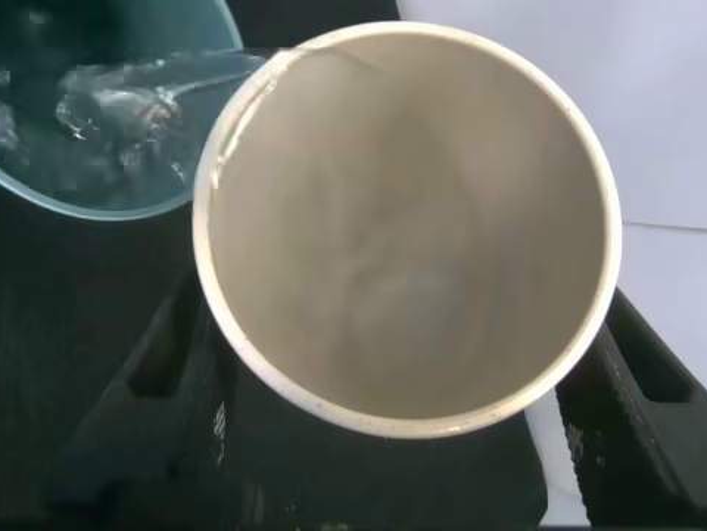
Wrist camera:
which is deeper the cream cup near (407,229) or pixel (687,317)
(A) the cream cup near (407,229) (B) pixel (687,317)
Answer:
B
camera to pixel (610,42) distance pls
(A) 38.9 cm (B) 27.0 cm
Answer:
B
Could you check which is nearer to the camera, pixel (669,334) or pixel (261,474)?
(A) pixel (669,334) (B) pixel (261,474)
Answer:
B
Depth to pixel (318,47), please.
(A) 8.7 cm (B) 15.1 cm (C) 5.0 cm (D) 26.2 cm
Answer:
A
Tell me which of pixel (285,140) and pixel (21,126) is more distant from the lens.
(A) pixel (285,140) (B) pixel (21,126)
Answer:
B
